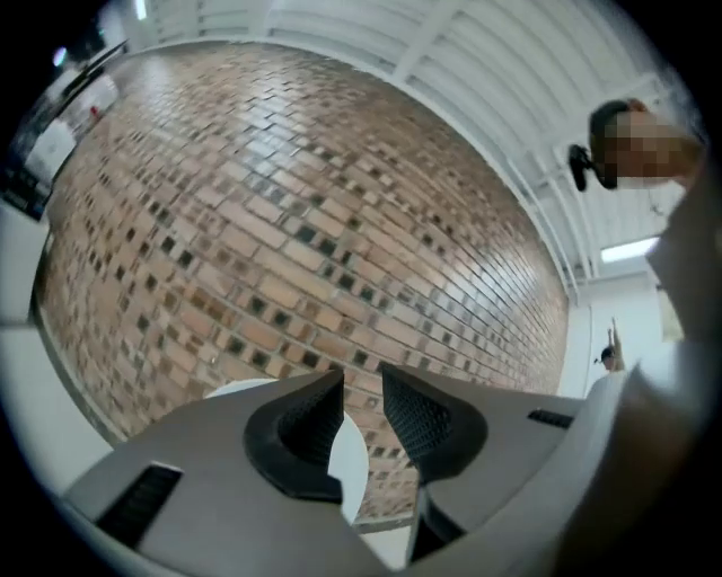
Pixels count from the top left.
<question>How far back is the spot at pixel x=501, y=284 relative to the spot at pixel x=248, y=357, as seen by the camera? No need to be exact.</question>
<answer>Approximately 41 cm.</answer>
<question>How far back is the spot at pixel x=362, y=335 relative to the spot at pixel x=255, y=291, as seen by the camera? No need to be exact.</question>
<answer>Approximately 9 cm.</answer>
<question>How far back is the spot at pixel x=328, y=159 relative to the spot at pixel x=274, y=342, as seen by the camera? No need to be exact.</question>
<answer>Approximately 12 cm.</answer>
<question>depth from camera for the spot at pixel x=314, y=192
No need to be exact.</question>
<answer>I'd estimate 50 cm.</answer>
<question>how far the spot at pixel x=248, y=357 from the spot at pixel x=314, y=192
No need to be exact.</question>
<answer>53 cm</answer>
